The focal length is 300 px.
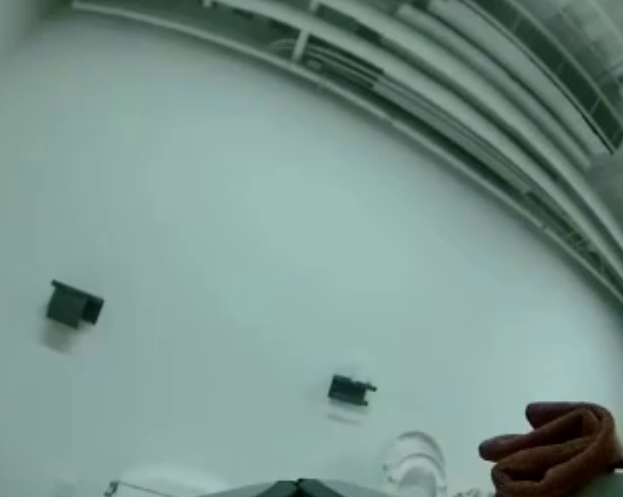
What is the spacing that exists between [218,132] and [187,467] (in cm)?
143.7

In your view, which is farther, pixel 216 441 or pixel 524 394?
pixel 524 394

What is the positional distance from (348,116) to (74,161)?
135.0 cm

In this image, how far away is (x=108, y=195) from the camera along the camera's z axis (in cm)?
115.1

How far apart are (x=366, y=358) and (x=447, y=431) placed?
61.0 cm

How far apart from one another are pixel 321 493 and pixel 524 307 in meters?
2.170

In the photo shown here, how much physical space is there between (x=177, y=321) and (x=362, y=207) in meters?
0.986

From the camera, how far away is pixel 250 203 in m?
1.333

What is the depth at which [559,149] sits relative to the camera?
4.967ft

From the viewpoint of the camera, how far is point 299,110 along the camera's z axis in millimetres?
1592

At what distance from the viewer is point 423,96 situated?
163.0cm

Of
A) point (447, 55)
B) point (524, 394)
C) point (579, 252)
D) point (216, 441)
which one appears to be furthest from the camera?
point (579, 252)

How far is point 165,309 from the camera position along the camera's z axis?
1.078 meters

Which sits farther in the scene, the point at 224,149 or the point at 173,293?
the point at 224,149

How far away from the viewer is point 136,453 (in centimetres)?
85.9

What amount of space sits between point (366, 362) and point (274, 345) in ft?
1.365

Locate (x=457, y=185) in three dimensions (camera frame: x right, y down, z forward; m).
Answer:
(0.878, -0.406, 1.821)

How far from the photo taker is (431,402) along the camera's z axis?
1300mm

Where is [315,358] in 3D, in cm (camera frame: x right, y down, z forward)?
(1.9, 44.6, 119.7)

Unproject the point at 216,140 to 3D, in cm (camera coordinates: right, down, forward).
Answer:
(-42.5, -50.2, 138.5)

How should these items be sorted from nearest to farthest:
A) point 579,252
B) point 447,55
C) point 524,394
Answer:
point 447,55 → point 524,394 → point 579,252

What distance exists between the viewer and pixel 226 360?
108.5 cm

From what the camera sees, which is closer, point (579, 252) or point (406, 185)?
point (406, 185)
